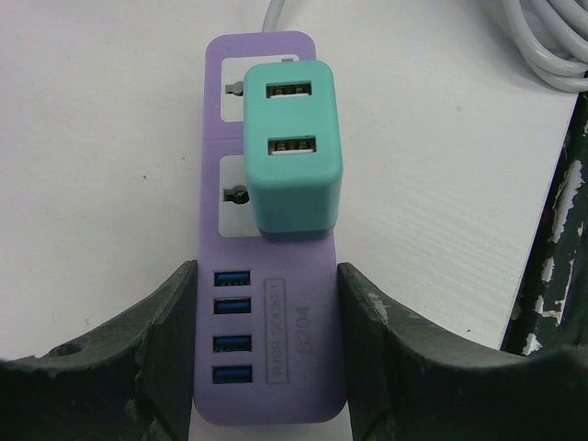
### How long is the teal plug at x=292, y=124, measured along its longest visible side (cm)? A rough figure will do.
6 cm

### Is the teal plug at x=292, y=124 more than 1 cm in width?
Yes

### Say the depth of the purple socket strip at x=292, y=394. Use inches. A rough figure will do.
5 in

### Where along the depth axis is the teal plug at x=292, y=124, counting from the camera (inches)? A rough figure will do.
4 in

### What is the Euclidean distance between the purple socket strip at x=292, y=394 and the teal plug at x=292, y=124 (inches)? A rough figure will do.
3 in

